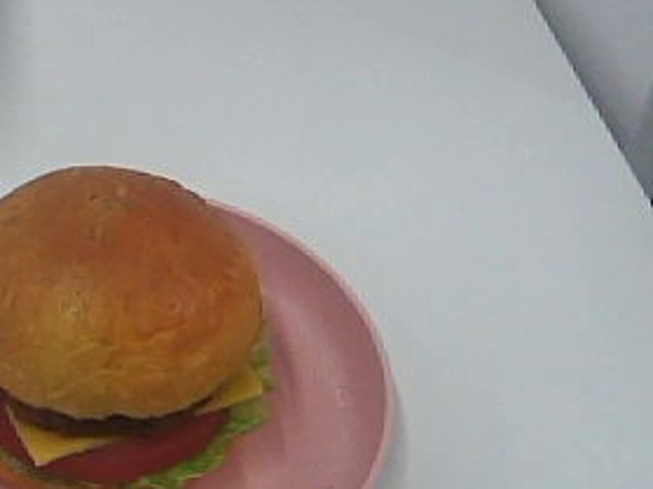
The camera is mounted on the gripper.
which farther the plate located at (321,450) or the spot at (5,148) - the spot at (5,148)
camera depth of the spot at (225,118) - 60.3 centimeters
